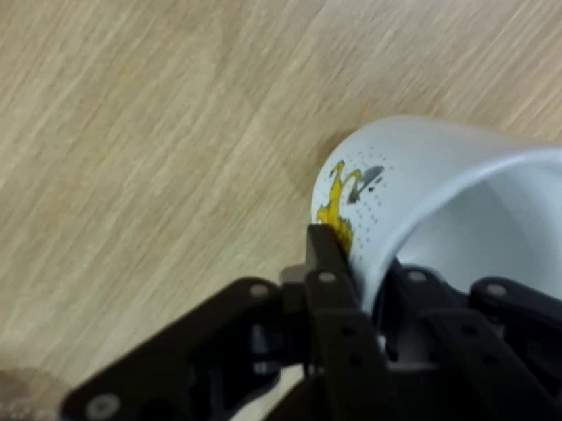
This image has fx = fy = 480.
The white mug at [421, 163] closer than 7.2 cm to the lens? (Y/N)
N

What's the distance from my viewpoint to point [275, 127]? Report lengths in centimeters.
Approximately 22.3 cm.

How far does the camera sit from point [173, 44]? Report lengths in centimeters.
Approximately 20.7 cm.

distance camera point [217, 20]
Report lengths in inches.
Point [217, 20] sits about 8.1 in away.

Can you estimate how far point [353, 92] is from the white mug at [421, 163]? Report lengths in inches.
Roughly 3.4 in in a straight line.

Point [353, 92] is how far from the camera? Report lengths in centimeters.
22.2 cm, roughly.

